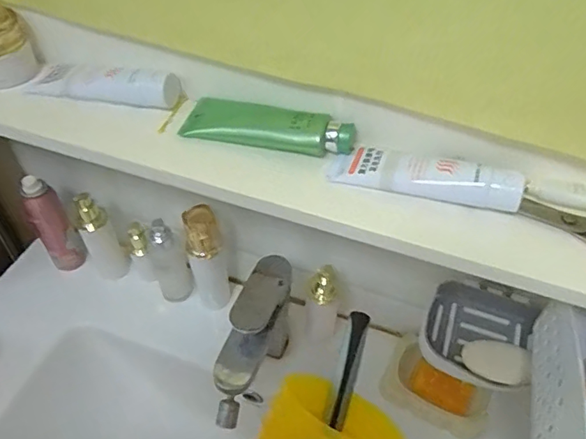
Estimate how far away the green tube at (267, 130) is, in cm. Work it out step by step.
Endpoints: (188, 115), (355, 141)
True size ≈ 15.3 cm
Size in pixels = √((355 − 188)² + (141 − 115)²) = 169 px
Focal length ≈ 490 px
Depth = focal length × true size / size in pixels = 490 × 15.3 / 169 = 44.4 cm
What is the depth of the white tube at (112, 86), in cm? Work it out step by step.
Endpoints: (36, 76), (182, 93)
True size ≈ 14.1 cm
Size in pixels = √((182 − 36)² + (93 − 76)²) = 147 px
Depth = focal length × true size / size in pixels = 490 × 14.1 / 147 = 47.0 cm
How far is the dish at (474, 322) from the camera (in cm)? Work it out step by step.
Endpoints: (427, 316), (530, 349)
True size ≈ 12.0 cm
Size in pixels = √((530 − 427)² + (349 − 316)²) = 108 px
Depth = focal length × true size / size in pixels = 490 × 12.0 / 108 = 54.4 cm
